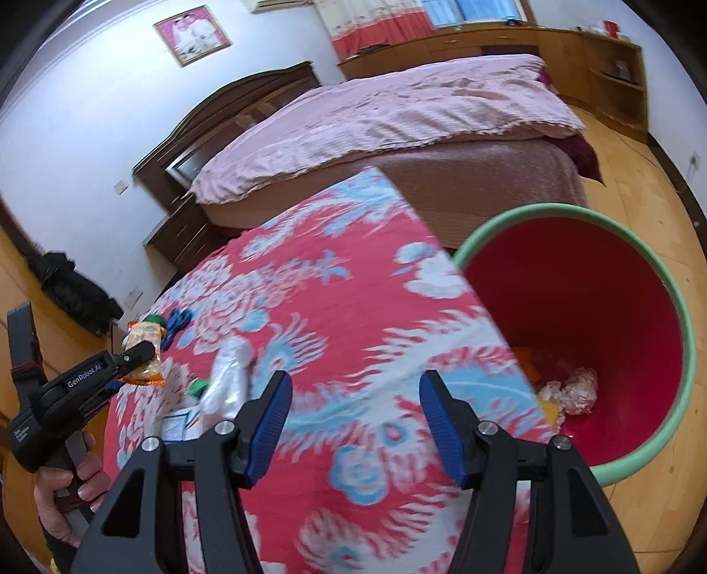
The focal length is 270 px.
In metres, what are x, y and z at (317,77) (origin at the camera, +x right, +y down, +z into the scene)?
(-0.399, -2.497, 2.150)

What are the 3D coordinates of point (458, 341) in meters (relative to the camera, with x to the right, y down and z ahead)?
(0.062, 0.021, 0.154)

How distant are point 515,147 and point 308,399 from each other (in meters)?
0.608

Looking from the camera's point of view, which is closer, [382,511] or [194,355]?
[382,511]

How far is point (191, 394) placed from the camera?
0.653ft

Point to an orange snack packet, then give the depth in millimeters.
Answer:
(151,335), 225 millimeters

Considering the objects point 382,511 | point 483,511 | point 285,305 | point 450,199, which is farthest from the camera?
point 450,199

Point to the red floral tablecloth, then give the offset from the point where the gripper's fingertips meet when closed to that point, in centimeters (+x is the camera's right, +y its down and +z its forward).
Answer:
[335,309], offset (-1.6, -3.5, 8.6)

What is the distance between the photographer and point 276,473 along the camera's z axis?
0.149m

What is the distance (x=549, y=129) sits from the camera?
0.358 metres

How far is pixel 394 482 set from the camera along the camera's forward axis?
0.395ft

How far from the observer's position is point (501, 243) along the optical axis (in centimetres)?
23.1

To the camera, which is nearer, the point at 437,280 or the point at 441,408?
the point at 441,408

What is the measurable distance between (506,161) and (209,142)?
2.065 meters

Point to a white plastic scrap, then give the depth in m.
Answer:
[227, 375], 0.187 m

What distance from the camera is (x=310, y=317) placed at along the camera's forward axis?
8.69 inches

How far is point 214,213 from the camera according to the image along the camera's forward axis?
1440mm

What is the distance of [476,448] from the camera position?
0.070 meters

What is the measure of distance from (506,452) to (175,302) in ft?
1.557

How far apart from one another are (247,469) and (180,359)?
27.9 cm
